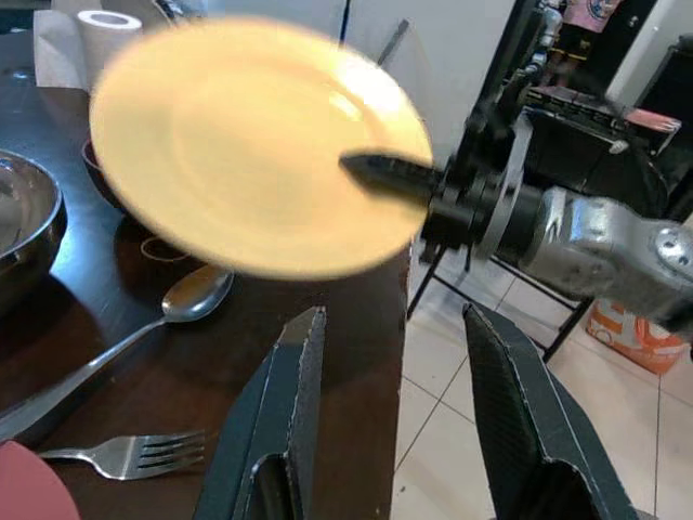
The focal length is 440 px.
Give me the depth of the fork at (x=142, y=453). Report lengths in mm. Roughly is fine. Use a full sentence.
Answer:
In this image, the depth of the fork at (x=142, y=453) is roughly 239 mm.
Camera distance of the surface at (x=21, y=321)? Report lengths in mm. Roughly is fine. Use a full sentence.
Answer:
The surface at (x=21, y=321) is at a depth of 288 mm.
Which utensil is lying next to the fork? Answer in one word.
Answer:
Spoon
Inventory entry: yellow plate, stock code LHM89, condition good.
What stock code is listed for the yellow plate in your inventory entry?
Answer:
The stock code listed for the yellow plate is LHM89.
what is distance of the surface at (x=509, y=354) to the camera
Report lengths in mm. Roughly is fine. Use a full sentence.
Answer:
The camera's distance to the surface at (x=509, y=354) comes out to 84 mm.
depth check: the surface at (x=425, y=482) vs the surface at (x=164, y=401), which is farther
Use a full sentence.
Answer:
Of the surface at (x=425, y=482) and the surface at (x=164, y=401), the one sitting further away is the surface at (x=425, y=482).
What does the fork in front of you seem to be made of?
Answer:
The fork seems to be made of shiny metal.
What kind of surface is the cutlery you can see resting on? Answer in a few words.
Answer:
A dark brown tabletop
